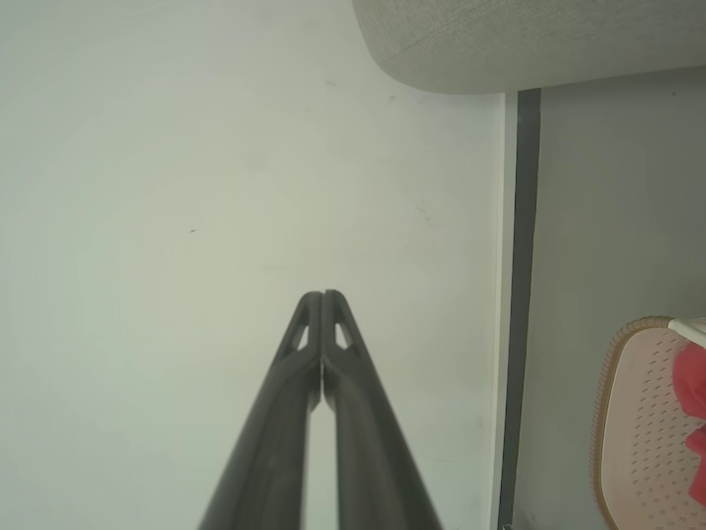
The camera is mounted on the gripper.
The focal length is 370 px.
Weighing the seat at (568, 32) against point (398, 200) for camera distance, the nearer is the seat at (568, 32).
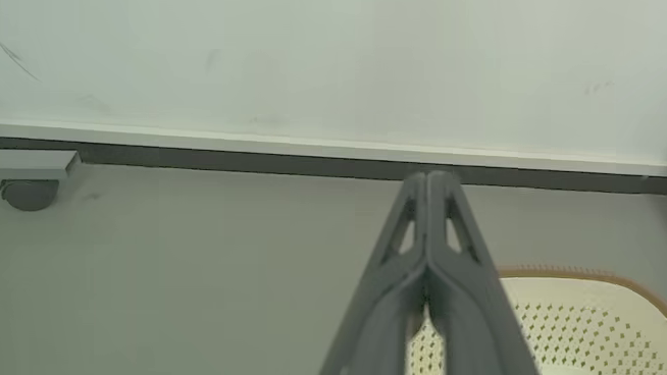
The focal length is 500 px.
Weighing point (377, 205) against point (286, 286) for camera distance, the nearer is point (286, 286).
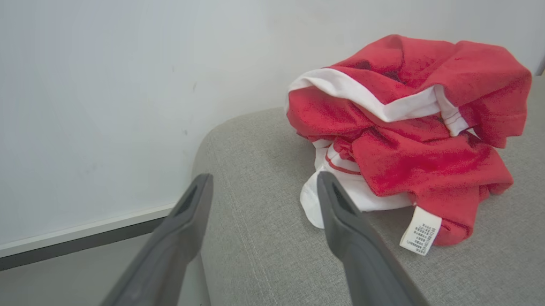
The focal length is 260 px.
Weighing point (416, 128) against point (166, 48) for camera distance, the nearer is point (416, 128).
